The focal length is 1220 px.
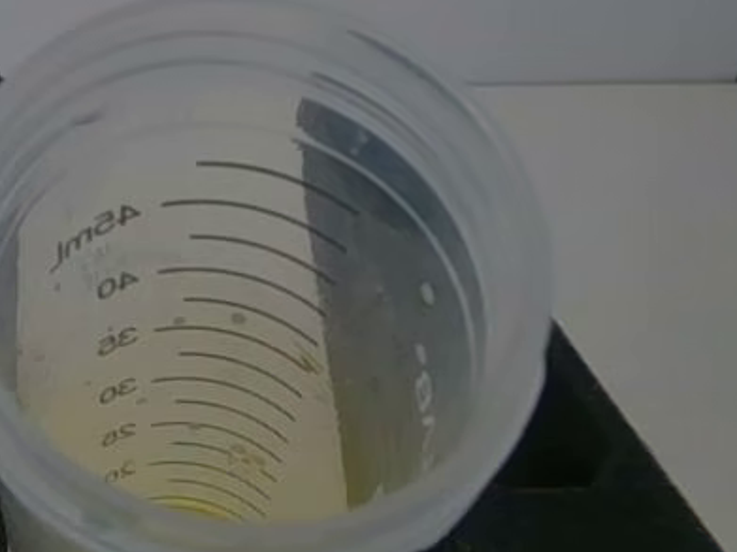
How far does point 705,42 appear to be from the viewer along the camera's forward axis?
0.437 m

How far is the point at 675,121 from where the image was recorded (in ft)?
1.447

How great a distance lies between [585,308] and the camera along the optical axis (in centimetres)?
37.8

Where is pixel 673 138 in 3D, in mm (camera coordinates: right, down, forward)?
(97, -47, 435)

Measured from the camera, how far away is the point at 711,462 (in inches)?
13.82

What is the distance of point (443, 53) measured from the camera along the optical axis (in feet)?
1.356

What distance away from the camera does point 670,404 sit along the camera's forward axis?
362 millimetres

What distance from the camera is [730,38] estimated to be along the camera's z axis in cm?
43.8

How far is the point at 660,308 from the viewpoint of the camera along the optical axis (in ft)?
1.261

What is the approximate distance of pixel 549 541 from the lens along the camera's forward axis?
8.1 cm
